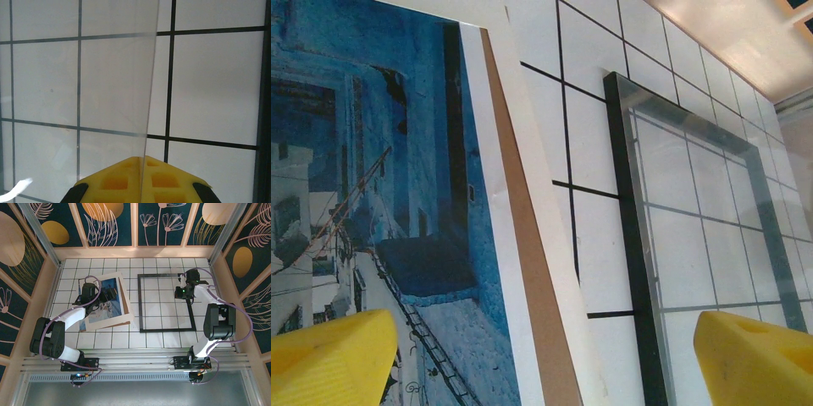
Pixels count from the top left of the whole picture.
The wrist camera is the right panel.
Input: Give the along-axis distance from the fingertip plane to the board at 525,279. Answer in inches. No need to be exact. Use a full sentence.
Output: The fingertips would draw level with the board at 525,279 after a forward move of 4 in.
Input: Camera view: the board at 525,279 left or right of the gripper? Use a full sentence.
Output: Relative to the end effector, the board at 525,279 falls on the left.
